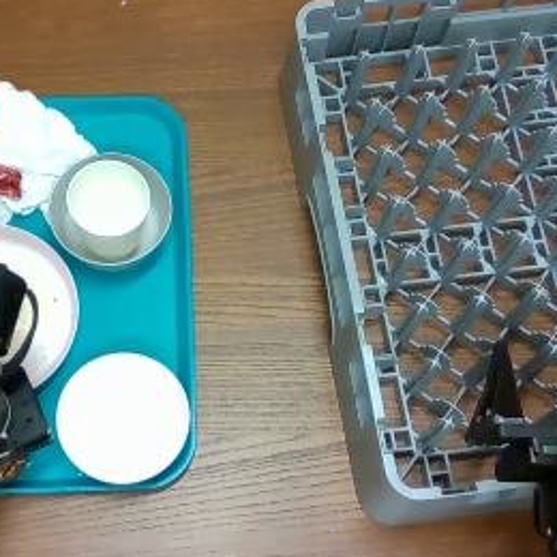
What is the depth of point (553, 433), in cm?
68.6
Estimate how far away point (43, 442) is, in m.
0.818
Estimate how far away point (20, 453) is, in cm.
81.0
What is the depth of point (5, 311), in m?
0.736
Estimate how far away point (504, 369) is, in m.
0.722
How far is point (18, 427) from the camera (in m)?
0.802
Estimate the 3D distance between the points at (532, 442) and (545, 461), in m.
0.016
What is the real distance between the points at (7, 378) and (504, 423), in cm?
39.2
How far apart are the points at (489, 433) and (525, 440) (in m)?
0.025
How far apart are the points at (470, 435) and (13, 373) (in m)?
0.368
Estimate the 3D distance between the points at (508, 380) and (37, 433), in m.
0.368
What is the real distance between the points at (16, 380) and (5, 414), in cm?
5.2
